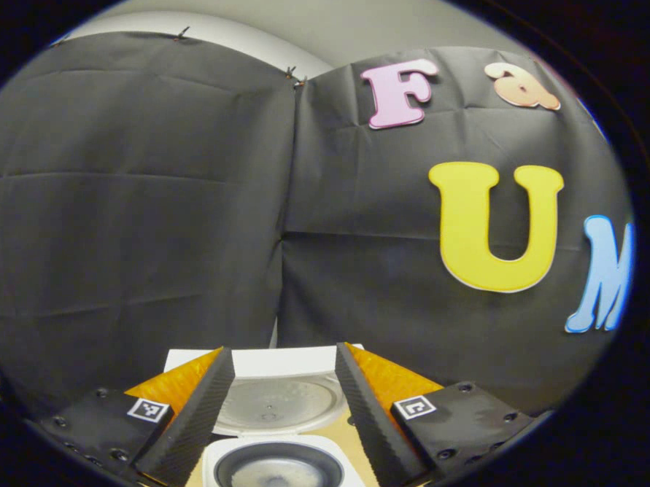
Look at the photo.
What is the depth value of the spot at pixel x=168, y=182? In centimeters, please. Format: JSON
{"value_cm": 51.5}
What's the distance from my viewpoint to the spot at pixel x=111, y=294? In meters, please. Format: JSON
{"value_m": 0.392}
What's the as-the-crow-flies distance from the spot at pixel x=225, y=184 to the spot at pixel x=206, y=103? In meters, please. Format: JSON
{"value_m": 0.347}
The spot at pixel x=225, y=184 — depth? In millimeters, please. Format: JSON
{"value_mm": 645}
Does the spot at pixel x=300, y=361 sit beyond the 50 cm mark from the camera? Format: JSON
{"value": false}
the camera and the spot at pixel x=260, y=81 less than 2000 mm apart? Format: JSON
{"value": true}
